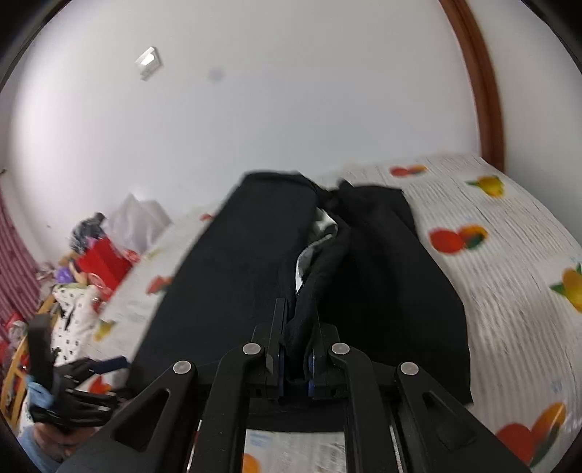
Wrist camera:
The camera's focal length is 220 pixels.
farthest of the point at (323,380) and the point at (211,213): the point at (211,213)
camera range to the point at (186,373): 6.1 centimeters
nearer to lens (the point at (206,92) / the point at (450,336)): the point at (450,336)
